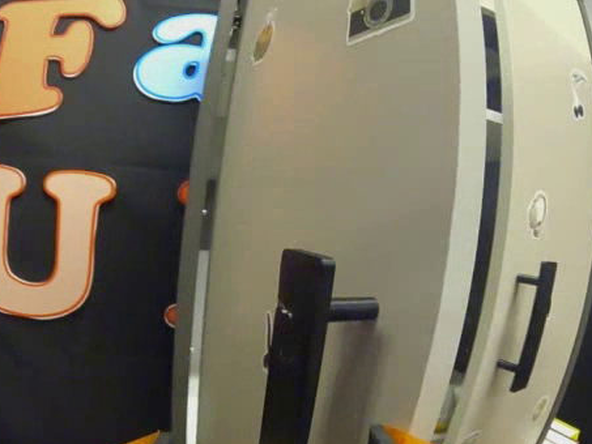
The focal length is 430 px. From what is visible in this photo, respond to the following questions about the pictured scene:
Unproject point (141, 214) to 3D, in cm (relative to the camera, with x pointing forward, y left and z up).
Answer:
(70.3, 27.2, 1.6)

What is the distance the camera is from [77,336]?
67.0cm

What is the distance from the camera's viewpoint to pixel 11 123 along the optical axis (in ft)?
1.999

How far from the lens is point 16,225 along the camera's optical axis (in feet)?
2.044

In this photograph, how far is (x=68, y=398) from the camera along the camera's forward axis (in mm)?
664

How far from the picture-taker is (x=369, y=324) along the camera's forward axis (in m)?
0.185

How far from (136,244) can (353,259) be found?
0.589 meters

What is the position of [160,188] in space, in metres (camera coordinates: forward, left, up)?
(0.712, 0.240, 0.069)

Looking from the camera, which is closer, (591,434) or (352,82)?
(352,82)

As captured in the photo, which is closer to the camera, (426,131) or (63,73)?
(426,131)

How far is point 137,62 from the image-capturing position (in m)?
0.689

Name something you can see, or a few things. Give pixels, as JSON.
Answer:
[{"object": "black bar handle", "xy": [293, 389]}]

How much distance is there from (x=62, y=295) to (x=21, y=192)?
22.5 cm

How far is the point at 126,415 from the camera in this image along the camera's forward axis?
2.320 ft

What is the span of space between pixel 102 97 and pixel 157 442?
70.9cm

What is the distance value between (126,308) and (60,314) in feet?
0.416

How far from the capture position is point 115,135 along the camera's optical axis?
680mm
